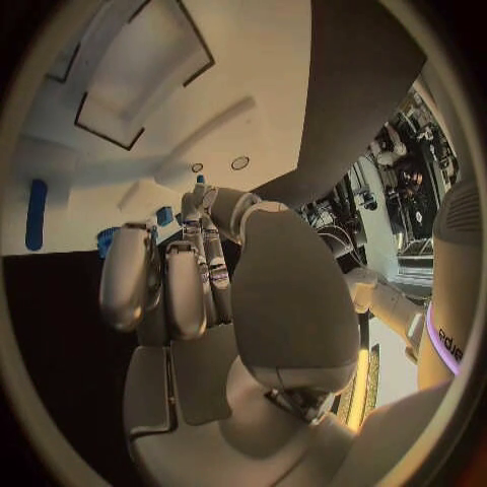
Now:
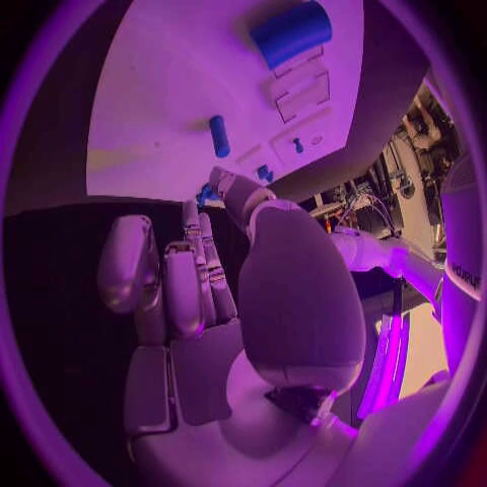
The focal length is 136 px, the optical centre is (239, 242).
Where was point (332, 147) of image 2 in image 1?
[275, 169]
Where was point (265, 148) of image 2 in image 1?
[149, 186]
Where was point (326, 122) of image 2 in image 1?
[249, 128]
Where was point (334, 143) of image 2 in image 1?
[278, 163]
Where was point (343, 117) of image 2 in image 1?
[285, 118]
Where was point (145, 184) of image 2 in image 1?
out of view
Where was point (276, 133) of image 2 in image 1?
[152, 162]
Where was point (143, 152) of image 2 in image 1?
out of view
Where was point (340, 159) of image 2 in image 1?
[293, 183]
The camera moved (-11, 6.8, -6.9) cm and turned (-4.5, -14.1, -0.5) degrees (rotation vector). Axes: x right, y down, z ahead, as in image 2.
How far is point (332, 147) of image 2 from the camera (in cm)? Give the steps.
Match in image 1: (275, 169)
Lens distortion: too large to triangulate
Depth by eye ≈ 24.5 cm
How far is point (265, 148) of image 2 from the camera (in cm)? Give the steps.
Match in image 1: (149, 186)
Lens distortion: too large to triangulate
Depth by eye ≈ 20.9 cm
